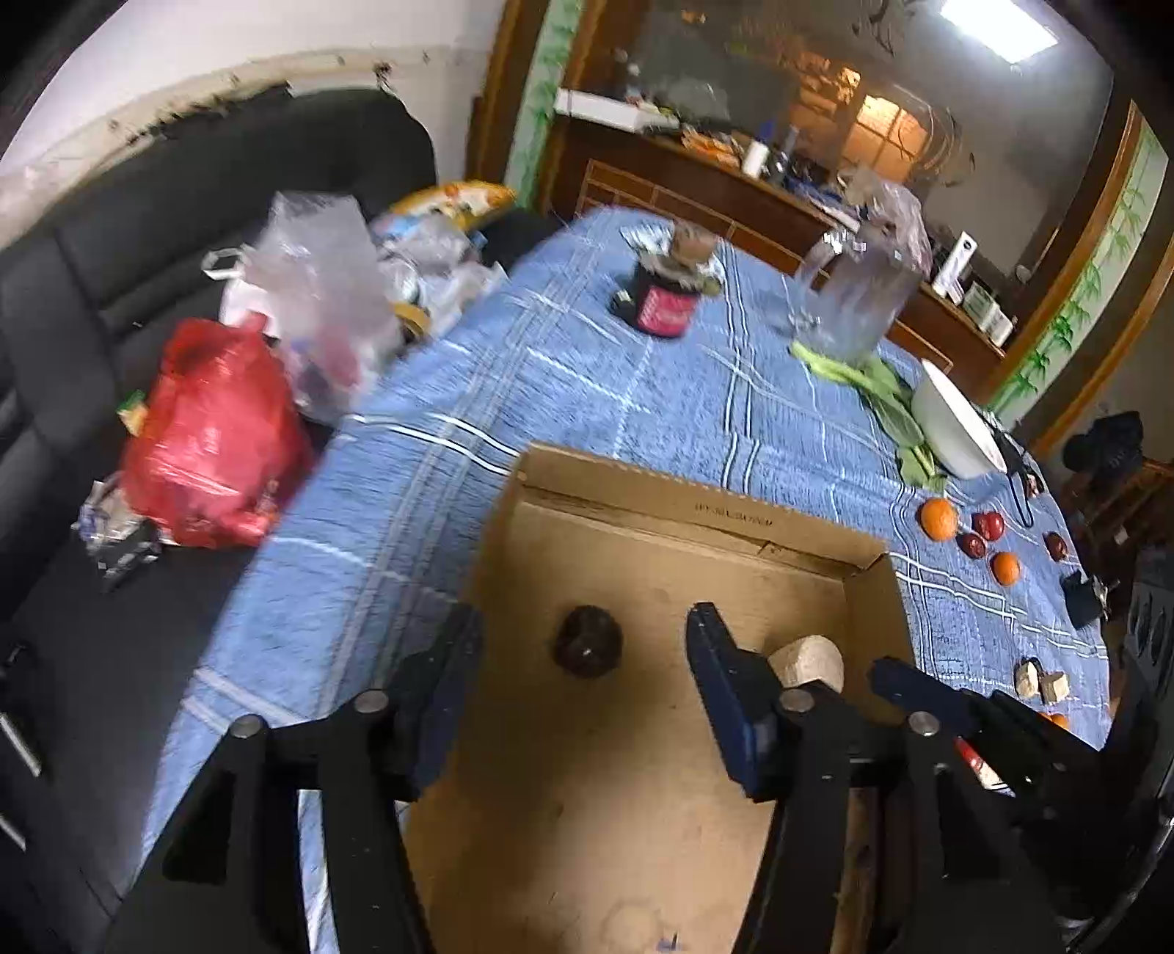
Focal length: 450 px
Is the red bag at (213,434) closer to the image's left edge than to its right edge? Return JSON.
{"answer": "yes"}

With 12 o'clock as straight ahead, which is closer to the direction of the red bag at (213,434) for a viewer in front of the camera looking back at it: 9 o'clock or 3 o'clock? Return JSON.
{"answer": "3 o'clock"}

